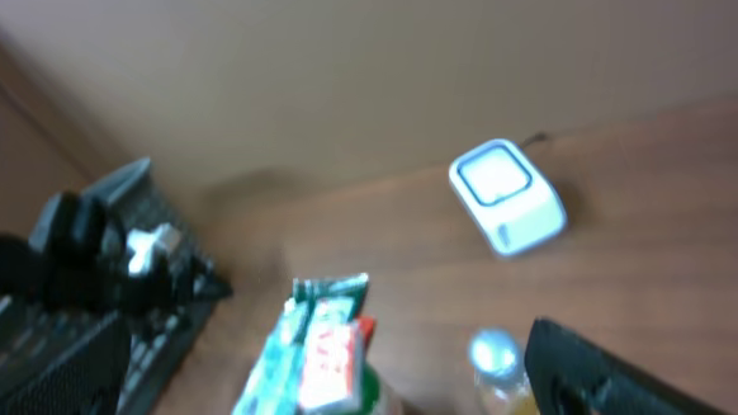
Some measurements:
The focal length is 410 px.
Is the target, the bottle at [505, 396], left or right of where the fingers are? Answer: That's right.
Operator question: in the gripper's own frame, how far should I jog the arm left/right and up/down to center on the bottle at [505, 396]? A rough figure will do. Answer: The gripper should go 0.11 m to the right and 0.16 m down.
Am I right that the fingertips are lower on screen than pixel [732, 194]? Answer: Yes.
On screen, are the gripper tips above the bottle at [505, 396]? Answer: Yes.
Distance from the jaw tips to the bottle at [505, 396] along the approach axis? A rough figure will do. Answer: The bottle at [505, 396] is 0.11 m ahead.
